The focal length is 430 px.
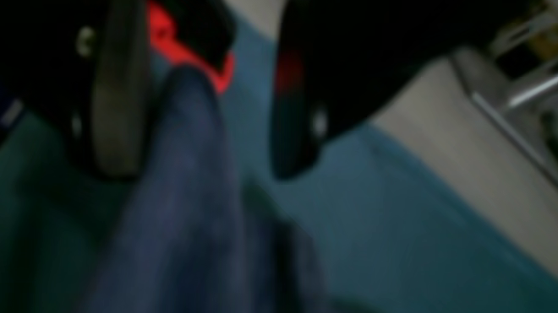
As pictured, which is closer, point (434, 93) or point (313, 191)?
point (313, 191)

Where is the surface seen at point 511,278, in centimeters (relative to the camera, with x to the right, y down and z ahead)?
(15.8, 8.2, 36.2)

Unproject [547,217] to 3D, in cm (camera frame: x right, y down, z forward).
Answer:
(29.6, 6.3, 58.5)

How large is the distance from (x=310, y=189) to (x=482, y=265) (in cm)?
16.6

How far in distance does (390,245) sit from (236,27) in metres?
0.143

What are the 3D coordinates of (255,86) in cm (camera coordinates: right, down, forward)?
(-1.1, -3.8, 23.7)

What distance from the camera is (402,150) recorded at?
344 mm

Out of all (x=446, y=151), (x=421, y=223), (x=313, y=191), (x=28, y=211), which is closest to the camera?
(x=28, y=211)

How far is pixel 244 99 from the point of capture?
0.722 feet

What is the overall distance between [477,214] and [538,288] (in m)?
0.071

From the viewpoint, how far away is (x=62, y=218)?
123 mm

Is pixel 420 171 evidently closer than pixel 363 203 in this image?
No

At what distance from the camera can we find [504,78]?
3.464ft

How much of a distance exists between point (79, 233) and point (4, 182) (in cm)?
2.6

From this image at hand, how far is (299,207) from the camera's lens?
8.23 inches

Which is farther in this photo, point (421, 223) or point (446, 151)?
point (446, 151)

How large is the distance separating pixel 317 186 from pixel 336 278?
4.7 centimetres

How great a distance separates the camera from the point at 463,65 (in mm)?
801

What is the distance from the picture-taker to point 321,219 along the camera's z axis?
0.218 metres

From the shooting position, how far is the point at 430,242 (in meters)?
0.297

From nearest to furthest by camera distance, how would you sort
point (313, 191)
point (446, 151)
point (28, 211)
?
point (28, 211)
point (313, 191)
point (446, 151)

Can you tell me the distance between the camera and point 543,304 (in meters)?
0.379

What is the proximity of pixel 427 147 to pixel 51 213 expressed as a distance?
348 mm
